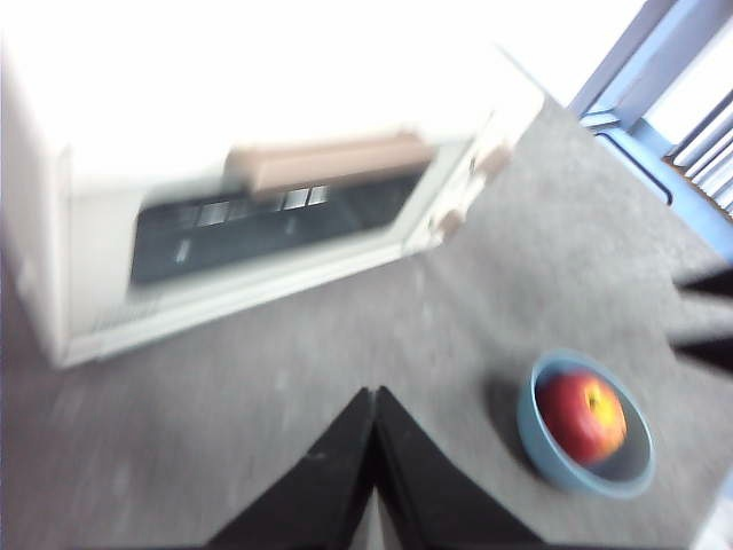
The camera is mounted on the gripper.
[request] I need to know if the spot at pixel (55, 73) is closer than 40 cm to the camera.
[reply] yes
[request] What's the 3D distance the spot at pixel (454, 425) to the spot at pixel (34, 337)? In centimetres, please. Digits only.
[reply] 32.7
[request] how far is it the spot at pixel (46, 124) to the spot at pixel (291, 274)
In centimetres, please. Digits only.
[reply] 22.9
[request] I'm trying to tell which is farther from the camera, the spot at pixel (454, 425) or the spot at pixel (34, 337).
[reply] spot at pixel (454, 425)
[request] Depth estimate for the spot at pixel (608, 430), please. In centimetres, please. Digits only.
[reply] 42.9
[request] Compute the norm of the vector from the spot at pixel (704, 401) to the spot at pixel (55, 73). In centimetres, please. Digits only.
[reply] 69.2
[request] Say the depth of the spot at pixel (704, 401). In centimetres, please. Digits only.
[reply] 61.2
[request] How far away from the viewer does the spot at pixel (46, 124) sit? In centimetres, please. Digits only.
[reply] 21.1
